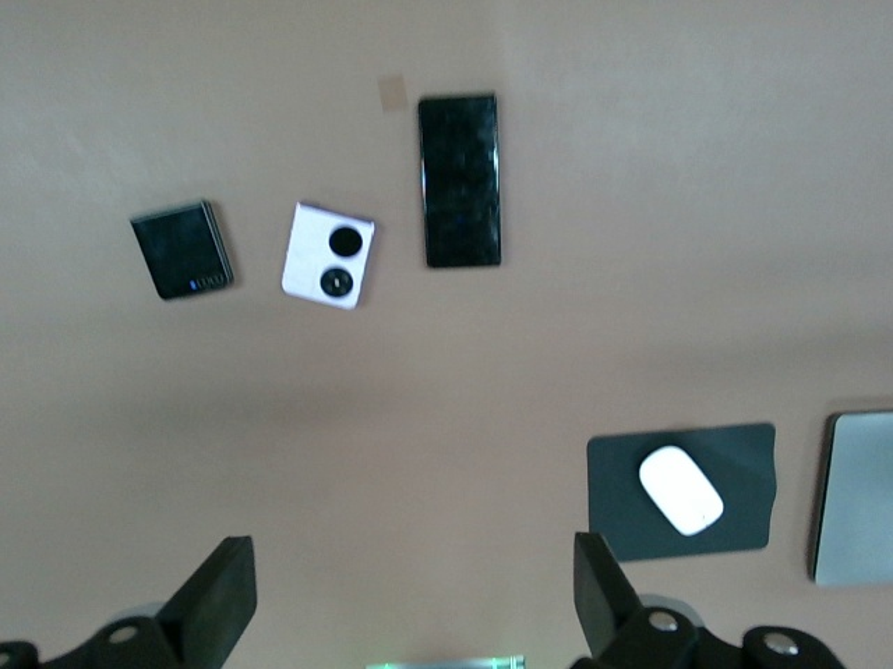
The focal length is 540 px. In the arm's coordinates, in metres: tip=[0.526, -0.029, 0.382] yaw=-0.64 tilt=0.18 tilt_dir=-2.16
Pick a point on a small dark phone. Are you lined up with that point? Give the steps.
Small dark phone: pixel (456, 126)
Spot straight below the gripper: (436, 301)
Gap right in the image ≈ 0.023 m
Gap up in the image ≈ 0.164 m
Image right, in the arm's axes = (cos(yaw), sin(yaw)) = (cos(-0.64), sin(-0.64)) = (0.802, -0.597)
Image up, in the arm's axes = (-sin(yaw), cos(yaw)) = (0.597, 0.802)
Move = gap right × image right + gap up × image up = 0.023 × (0.802, -0.597) + 0.164 × (0.597, 0.802) = (0.116, 0.118) m
New position = tip + move = (0.526, -0.029) + (0.116, 0.118) = (0.642, 0.089) m
Distance to move = √(0.116² + 0.118²) = 0.165 m
Lined up (within 0.02 m)? 0.165 ≥ 0.02, so no
